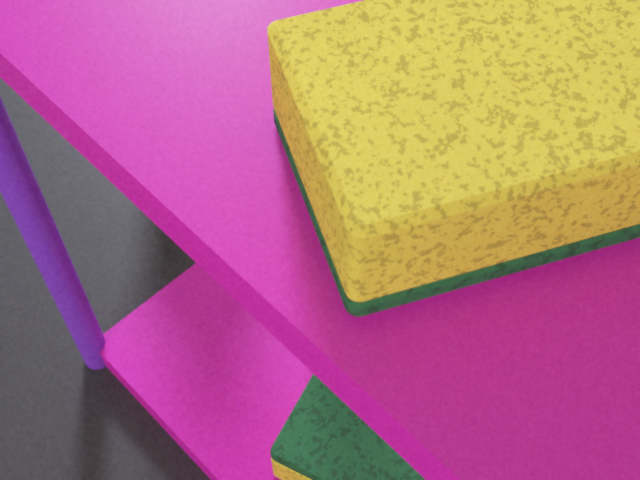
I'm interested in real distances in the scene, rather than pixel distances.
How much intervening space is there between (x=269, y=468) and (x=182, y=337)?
0.280ft

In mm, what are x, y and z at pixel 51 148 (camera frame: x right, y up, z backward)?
(-167, 57, -575)

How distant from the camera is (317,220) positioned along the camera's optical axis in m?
0.222

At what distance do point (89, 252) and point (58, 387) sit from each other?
0.084 m

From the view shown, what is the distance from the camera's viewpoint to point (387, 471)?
0.412 m

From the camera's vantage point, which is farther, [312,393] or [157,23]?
[312,393]

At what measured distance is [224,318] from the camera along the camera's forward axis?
488 mm

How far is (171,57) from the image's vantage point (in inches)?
10.39

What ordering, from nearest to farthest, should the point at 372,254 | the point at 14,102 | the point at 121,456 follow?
the point at 372,254
the point at 121,456
the point at 14,102

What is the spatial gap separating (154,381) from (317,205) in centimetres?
27.7

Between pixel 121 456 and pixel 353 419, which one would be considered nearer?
pixel 353 419

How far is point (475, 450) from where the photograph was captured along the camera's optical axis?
19.8cm

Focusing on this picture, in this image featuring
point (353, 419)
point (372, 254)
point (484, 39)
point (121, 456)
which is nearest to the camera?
point (372, 254)

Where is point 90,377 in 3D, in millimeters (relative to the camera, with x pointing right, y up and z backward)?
(-121, -73, -488)

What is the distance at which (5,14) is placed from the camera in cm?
27.4

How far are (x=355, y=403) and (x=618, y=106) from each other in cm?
9.0

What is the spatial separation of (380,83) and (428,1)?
30 millimetres

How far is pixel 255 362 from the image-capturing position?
0.474 m

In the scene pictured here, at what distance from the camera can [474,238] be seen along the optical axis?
0.663ft

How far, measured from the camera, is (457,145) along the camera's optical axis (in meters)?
0.199

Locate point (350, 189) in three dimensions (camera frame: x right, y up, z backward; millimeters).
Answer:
(6, 11, -193)

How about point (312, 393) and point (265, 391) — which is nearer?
point (312, 393)

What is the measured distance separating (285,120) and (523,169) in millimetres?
64
